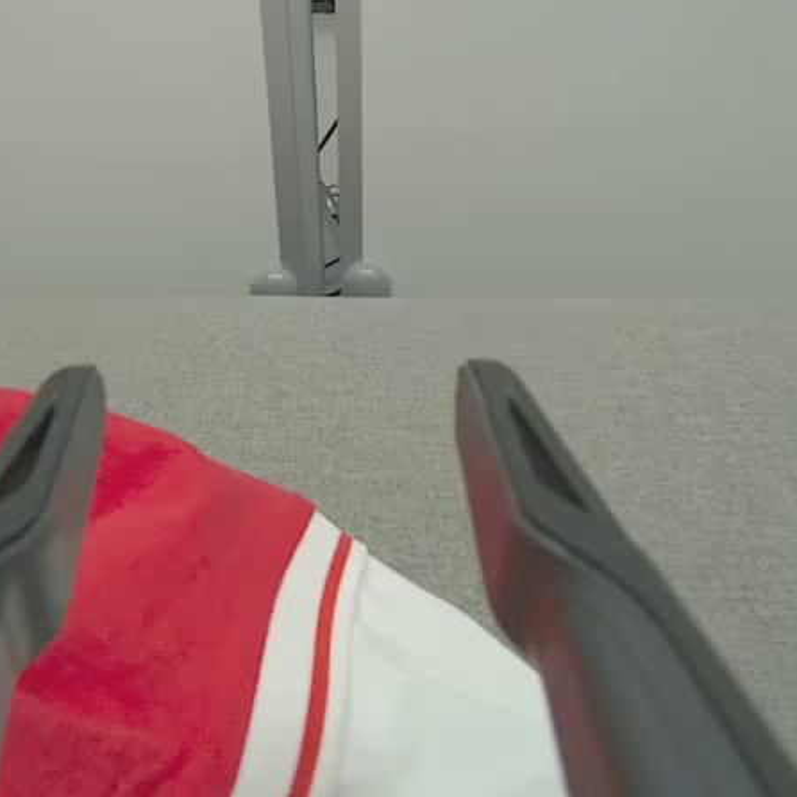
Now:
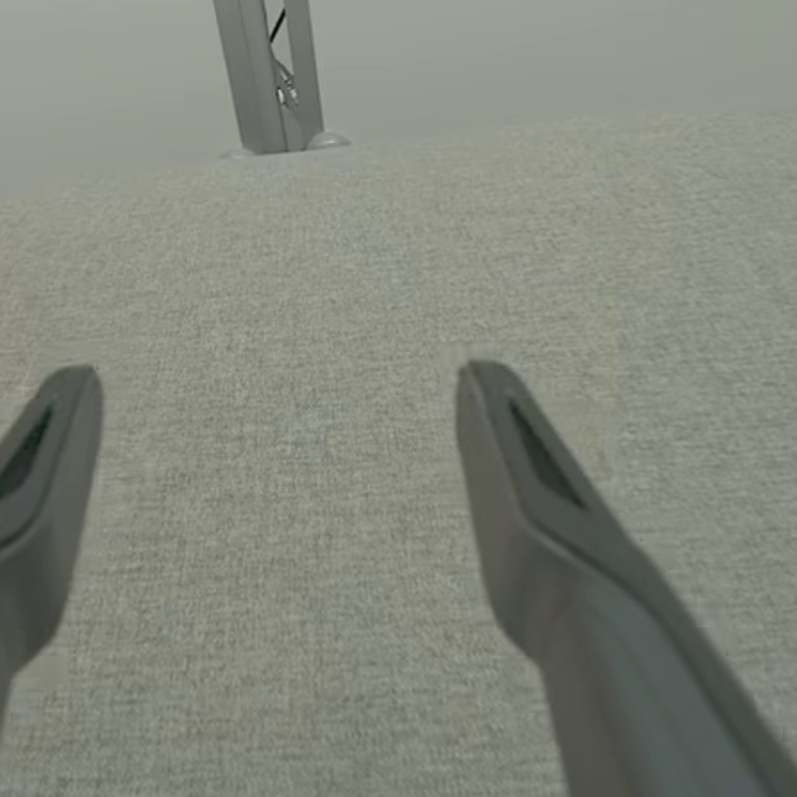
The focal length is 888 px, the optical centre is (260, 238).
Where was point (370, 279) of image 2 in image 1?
[412, 458]
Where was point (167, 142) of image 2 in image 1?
[207, 253]
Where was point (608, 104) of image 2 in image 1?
[644, 266]
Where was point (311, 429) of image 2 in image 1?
hidden
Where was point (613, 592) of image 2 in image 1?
on the gripper
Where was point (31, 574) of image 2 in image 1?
on the gripper
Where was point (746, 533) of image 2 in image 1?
out of view
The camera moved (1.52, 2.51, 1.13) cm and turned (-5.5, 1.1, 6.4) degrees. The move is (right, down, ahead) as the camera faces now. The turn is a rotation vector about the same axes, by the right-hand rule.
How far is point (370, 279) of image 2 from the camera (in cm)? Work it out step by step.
In image 1: (412, 458)
Lens distortion: small
Without the rotation = (412, 458) rotated by (5.5, -1.1, -6.4) degrees = (410, 352)
Disparity in y = 352 - 279 = 73 px
Pixels from centre = 352 - 238 = 114 px
Depth = (focal length * move down - pixels from centre * move ahead) / disparity = (888 * 2.51 - 114 * 1.13) / 73 = (2228.88 - 128.82) / 73 = 2100.06 / 73 = 28.8 cm
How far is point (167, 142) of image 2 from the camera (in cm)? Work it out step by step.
In image 1: (207, 253)
Lens distortion: small
Without the rotation = (207, 253) rotated by (5.5, -1.1, -6.4) degrees = (187, 175)
Disparity in y = 175 - 142 = 33 px
Pixels from centre = 175 - 238 = -63 px
Depth = (focal length * move down - pixels from centre * move ahead) / disparity = (888 * 2.51 - (-63) * 1.13) / 33 = (2228.88 - (-71.19)) / 33 = 2300.07 / 33 = 69.7 cm
